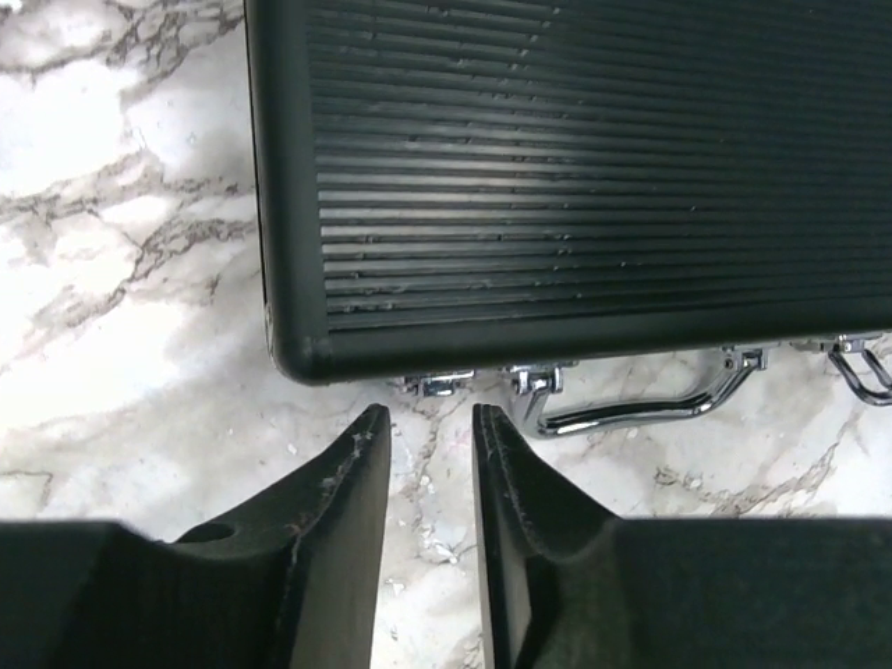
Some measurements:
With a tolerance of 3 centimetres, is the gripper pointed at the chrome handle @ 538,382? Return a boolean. false
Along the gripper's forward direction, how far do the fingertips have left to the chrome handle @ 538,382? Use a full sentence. The forward distance from the fingertips along the approach axis to the chrome handle @ 538,382 is 2.1 inches.
